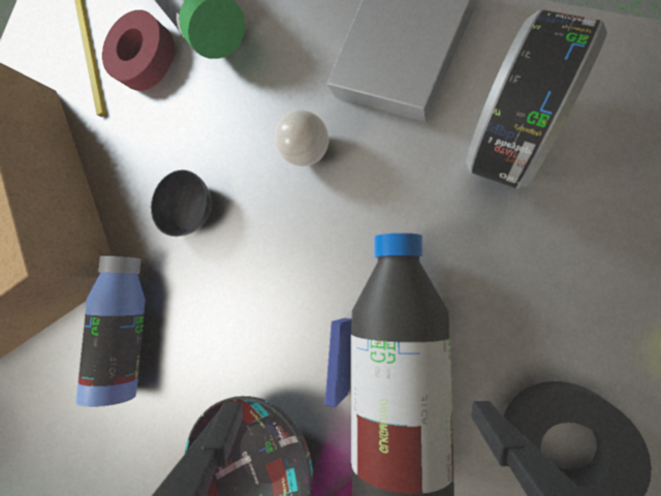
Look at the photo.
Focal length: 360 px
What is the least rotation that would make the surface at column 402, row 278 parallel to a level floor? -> 31 degrees
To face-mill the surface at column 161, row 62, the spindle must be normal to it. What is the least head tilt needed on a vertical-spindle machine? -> 90 degrees
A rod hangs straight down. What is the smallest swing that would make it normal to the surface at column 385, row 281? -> 32 degrees
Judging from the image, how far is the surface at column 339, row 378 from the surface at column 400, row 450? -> 5.7 centimeters
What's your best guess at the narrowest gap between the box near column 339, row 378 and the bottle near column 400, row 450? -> 0.7 centimeters
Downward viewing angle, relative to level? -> 70 degrees
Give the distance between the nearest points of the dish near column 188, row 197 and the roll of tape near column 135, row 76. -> 10.3 centimeters
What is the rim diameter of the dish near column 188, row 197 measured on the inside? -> 5.4 centimeters
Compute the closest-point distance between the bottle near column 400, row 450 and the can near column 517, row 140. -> 4.5 centimeters
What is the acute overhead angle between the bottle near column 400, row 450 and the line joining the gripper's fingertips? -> 89 degrees
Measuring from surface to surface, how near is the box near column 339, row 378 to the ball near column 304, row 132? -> 11.3 centimeters
